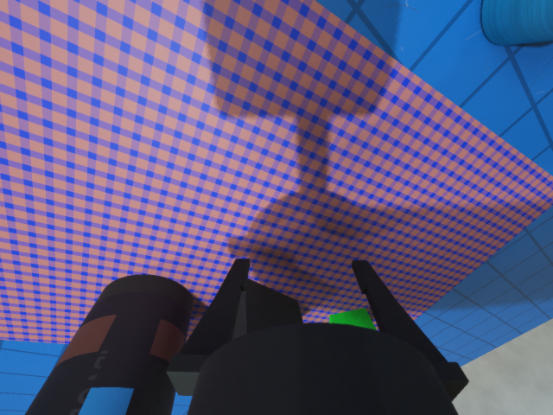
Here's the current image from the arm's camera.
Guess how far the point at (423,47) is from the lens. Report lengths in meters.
0.104 meters.

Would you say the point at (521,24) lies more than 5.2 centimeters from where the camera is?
Yes.

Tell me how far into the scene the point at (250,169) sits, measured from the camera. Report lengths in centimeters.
12.3 centimeters.

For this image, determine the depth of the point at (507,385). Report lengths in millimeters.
375 millimeters.

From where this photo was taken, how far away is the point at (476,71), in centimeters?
11.4 centimeters.

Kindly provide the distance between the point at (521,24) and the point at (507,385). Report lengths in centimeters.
56.6 centimeters.

